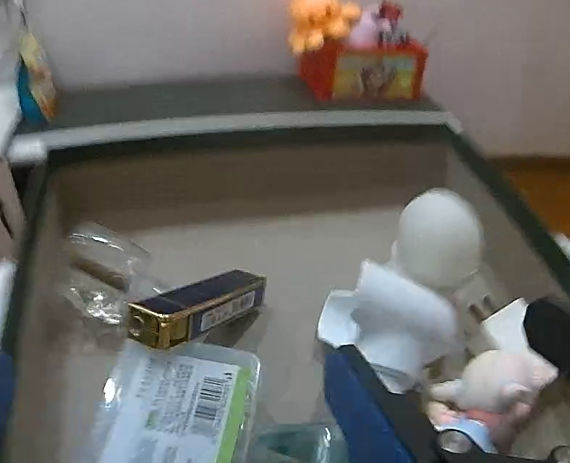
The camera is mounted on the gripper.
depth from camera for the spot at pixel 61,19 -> 39.2in.
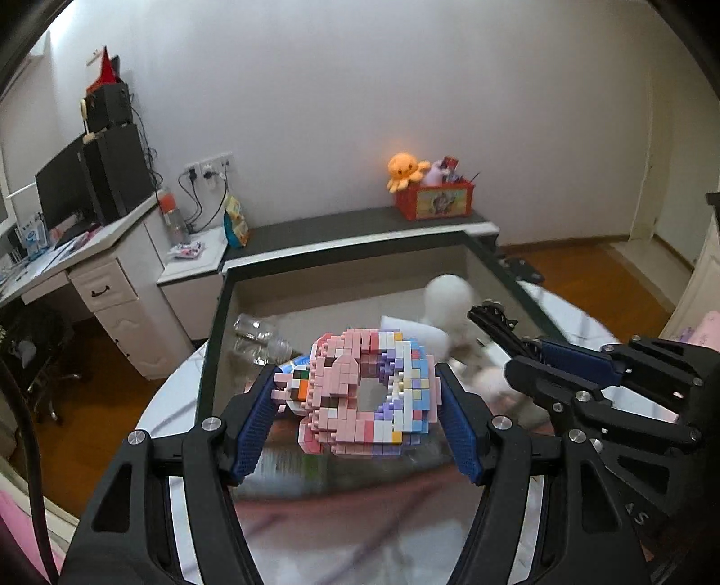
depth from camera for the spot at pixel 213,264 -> 37.3in.
